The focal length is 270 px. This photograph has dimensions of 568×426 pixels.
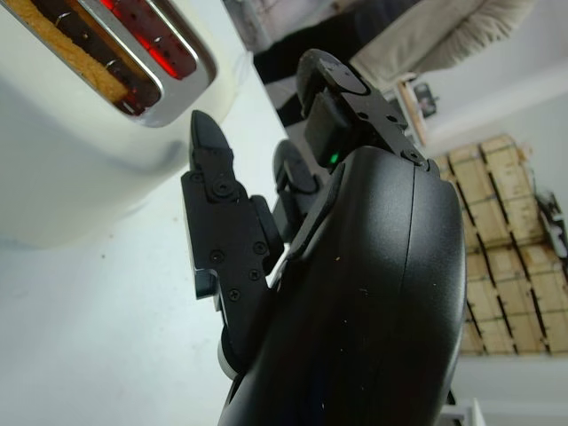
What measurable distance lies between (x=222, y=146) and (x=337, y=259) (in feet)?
0.21

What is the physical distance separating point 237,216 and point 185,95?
9.1cm

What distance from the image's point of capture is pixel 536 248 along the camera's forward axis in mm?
3062

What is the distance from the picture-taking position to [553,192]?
2.88m

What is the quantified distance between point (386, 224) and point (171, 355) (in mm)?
264

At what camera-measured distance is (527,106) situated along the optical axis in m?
2.87

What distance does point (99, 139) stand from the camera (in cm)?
10.3

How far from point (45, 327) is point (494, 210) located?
413.9 centimetres

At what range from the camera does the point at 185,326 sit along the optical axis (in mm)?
272

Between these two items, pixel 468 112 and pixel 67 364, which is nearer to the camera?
pixel 67 364

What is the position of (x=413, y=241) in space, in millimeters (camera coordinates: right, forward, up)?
(35, 67, -8)

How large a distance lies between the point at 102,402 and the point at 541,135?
4161 millimetres

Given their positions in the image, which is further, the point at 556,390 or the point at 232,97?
the point at 556,390

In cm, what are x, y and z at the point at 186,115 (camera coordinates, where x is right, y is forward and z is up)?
(-4.5, 13.5, 4.7)

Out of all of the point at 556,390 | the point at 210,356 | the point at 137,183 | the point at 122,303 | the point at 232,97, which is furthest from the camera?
the point at 556,390

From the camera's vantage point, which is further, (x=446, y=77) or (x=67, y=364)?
(x=446, y=77)

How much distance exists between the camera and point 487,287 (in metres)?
3.40

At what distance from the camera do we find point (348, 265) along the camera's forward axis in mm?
61

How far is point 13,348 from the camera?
17.9cm

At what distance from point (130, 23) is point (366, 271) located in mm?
189

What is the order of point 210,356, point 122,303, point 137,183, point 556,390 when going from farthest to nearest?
point 556,390
point 210,356
point 122,303
point 137,183

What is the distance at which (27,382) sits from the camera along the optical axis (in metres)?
0.18

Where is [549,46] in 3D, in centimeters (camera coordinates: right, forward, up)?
(289.4, 265.3, 170.3)
